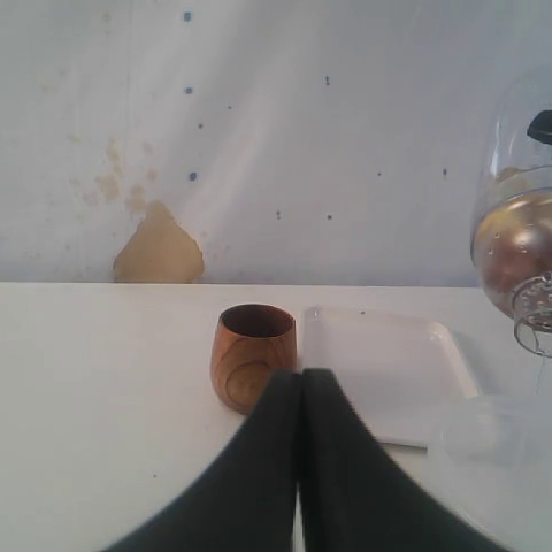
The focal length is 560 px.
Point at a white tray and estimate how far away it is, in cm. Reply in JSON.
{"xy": [399, 367], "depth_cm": 49.8}
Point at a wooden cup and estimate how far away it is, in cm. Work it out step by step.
Pixel: (236, 378)
Endpoints: (212, 359), (296, 359)
Span in the image = 296 - 212 = 84 px
Physical span ≈ 6.1 cm
Distance from the camera = focal length × physical span / span in the image = 560 × 6.1 / 84 = 40.7 cm
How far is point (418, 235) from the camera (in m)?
0.676
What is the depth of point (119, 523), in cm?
31.1
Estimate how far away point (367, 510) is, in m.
0.068
